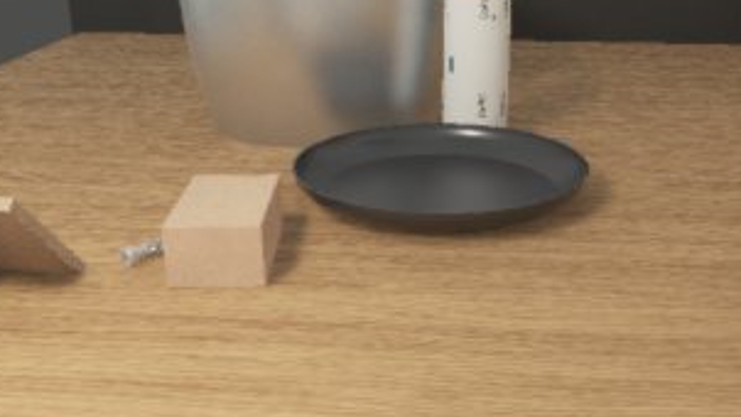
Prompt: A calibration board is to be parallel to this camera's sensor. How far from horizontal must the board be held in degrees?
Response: Around 70 deg.

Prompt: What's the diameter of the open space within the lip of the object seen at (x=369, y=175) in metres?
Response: Around 0.21 m.

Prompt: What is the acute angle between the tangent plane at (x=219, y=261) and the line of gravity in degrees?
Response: Around 0 deg.

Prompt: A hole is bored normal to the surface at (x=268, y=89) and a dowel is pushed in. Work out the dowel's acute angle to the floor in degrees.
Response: Around 10 deg.

